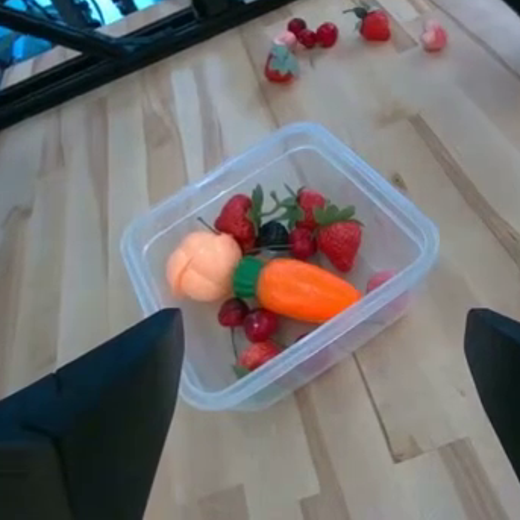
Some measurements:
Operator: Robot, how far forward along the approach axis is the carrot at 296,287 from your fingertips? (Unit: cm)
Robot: 19.3 centimeters
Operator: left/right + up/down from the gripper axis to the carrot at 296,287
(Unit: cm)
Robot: 0.9 centimeters left, 8.0 centimeters down
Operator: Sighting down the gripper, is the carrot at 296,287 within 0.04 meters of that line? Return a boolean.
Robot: false
